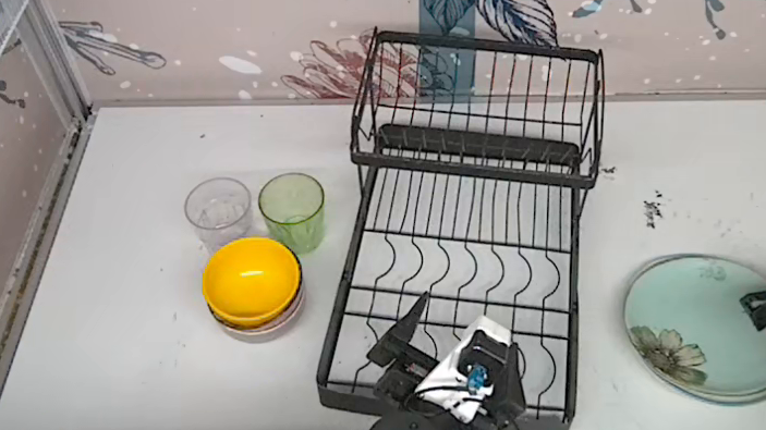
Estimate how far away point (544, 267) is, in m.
1.015
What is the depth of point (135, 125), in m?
1.249
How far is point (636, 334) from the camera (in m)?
0.931
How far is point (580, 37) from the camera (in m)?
1.202
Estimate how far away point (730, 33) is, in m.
1.198
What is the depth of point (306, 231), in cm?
99.9
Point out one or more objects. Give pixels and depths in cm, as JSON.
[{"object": "lilac ceramic bowl", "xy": [284, 319], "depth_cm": 91.4}, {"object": "clear glass tumbler", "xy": [217, 209], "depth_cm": 106.8}, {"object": "green glass tumbler", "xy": [292, 206], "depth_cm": 105.8}]
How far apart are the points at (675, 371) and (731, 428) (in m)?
0.098
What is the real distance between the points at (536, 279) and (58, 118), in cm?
78.8
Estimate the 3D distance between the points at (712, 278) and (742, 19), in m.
0.409
